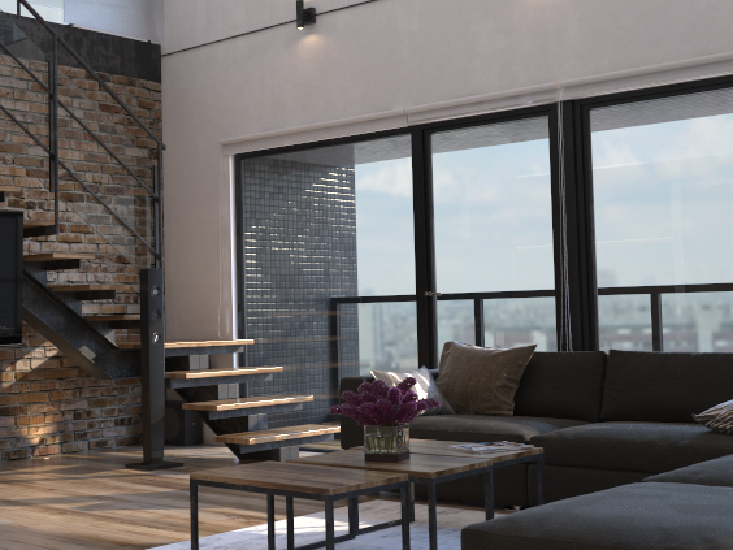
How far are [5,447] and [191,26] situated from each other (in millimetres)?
3271

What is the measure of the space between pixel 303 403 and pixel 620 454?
3.16 m

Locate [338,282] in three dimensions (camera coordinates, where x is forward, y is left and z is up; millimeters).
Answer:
(7510, 185, -50)

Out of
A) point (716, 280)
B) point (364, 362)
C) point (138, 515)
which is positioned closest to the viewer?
point (138, 515)

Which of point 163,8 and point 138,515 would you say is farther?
point 163,8

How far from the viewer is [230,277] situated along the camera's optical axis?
26.3 feet

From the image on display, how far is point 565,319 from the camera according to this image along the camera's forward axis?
21.2 feet

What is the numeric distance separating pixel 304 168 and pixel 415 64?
3.65ft

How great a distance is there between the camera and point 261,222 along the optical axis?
7.94 metres

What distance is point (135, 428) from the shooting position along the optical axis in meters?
8.18

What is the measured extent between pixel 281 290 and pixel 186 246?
936mm

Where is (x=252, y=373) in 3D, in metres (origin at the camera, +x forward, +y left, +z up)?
(7.49, 0.74, -0.64)

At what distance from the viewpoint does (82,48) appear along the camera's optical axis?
7929mm

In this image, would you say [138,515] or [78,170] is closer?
[138,515]

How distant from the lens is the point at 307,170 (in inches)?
303

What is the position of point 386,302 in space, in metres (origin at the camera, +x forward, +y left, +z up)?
(7.27, -0.12, -0.17)

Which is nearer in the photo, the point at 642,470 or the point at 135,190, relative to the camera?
the point at 642,470

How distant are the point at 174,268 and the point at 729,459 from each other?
517 centimetres

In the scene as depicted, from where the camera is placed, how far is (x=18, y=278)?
6.33m

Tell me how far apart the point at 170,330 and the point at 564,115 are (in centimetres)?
344

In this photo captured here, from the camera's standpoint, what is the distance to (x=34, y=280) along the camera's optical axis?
273 inches

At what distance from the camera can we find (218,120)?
320 inches

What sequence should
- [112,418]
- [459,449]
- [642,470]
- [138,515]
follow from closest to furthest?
[459,449], [642,470], [138,515], [112,418]
